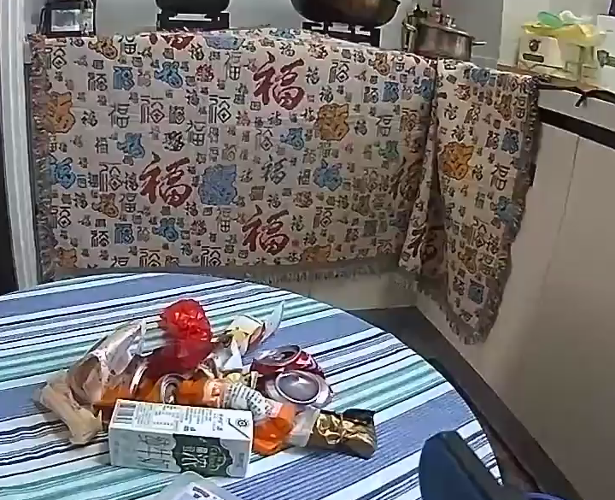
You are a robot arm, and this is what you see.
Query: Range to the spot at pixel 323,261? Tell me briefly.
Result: About 50.8 inches from the camera.
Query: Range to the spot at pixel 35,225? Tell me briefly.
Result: About 39.5 inches from the camera.
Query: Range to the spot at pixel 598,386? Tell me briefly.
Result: About 33.2 inches from the camera.
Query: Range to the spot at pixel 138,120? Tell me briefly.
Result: About 39.5 inches from the camera.
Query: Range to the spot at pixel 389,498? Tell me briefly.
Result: About 15.7 inches from the camera.
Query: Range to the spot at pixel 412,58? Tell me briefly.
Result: About 45.8 inches from the camera.
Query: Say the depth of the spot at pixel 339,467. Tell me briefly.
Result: The camera is 16.9 inches from the spot at pixel 339,467.
